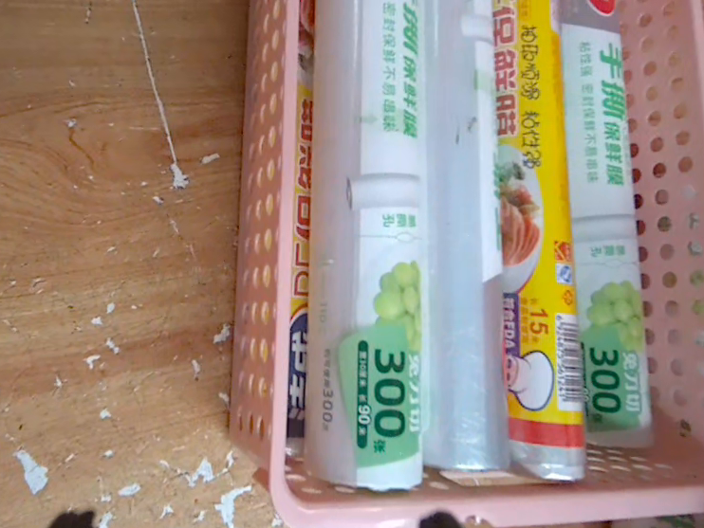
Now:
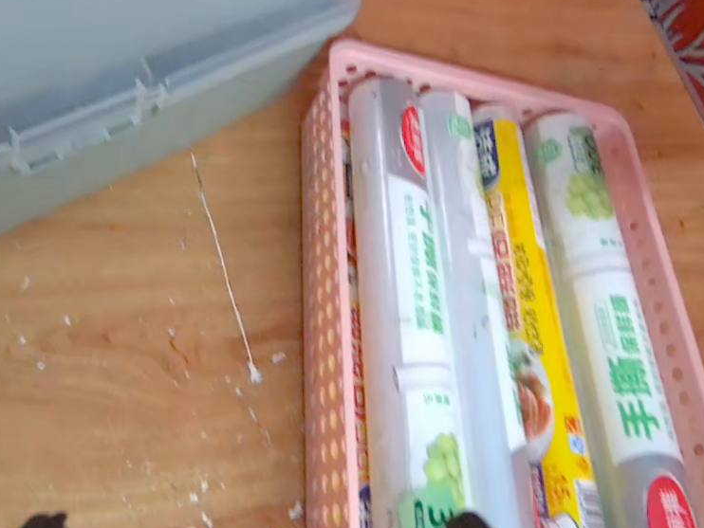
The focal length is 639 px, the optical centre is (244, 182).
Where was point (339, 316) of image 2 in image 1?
[283, 109]
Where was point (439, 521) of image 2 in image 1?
[386, 365]
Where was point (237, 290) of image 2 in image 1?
[160, 74]
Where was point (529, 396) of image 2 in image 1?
[516, 216]
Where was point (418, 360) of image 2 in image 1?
[381, 171]
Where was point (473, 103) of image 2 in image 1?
out of view
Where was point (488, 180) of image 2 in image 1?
out of view
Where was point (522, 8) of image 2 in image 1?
out of view
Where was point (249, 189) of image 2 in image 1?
out of view
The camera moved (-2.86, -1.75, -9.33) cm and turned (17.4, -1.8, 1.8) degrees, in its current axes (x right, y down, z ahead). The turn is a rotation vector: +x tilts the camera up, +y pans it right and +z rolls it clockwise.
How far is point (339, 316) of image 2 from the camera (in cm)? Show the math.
In image 1: (283, 109)
Lens distortion: small, but non-square pixels can throw off triangulation
Depth ≈ 36.2 cm
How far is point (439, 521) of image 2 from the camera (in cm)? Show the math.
In image 1: (386, 365)
Lens distortion: small, but non-square pixels can throw off triangulation
Depth ≈ 31.2 cm
